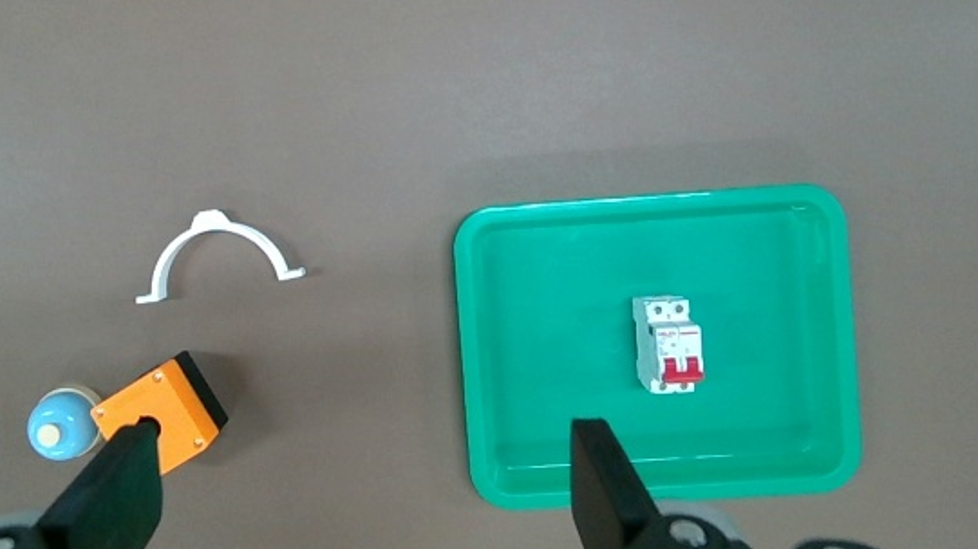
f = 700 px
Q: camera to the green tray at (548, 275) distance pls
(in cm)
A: 62.3 centimetres
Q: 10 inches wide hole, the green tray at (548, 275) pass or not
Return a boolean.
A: false
